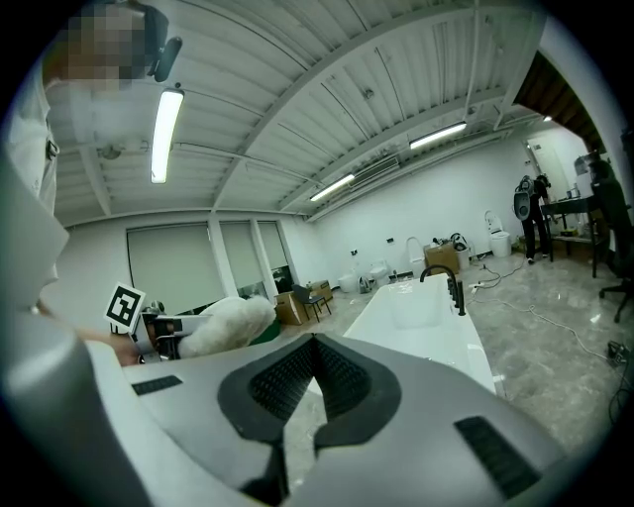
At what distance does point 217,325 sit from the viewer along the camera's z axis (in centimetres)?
18.3

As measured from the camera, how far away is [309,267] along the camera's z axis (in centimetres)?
425.9

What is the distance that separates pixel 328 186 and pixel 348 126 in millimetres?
1319

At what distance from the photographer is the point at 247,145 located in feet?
4.953

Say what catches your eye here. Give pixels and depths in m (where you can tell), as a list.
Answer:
- tub [426,320]: 1.221 m
- duster [226,324]: 0.188 m
- faucet [451,282]

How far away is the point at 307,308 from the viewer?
2926 mm

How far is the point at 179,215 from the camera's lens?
210.5 centimetres

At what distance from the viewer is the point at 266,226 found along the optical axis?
378.6 cm

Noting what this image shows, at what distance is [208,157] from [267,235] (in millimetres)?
2331

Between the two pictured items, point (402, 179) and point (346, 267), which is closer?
point (402, 179)

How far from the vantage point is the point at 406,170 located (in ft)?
9.162

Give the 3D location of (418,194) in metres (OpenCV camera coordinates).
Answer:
(2.483, -1.612, 3.047)

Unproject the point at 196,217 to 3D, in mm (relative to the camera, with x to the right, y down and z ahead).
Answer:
(-2279, -830, 2346)

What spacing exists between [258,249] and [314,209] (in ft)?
7.882

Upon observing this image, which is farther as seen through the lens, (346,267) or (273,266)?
(346,267)

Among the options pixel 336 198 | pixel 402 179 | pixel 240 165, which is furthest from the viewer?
pixel 336 198

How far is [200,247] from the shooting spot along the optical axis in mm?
2434

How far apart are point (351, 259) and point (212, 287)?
3.639 meters
